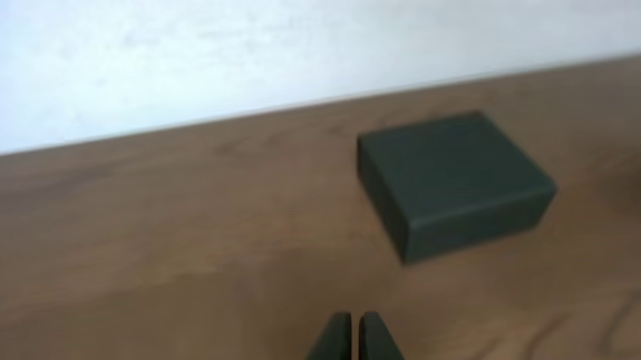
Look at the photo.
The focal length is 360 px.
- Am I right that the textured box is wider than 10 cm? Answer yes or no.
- yes
